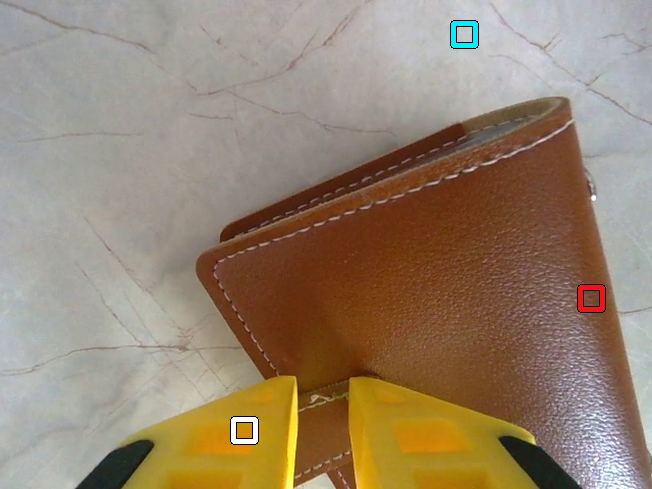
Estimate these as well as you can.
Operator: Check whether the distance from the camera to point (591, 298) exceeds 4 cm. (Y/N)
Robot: Y
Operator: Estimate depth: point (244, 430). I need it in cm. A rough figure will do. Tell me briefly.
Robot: 7 cm.
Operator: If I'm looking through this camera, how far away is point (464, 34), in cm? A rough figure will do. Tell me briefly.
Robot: Its depth is about 8 cm.
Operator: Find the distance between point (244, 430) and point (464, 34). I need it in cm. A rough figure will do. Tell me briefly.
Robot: That's roughly 9 cm.
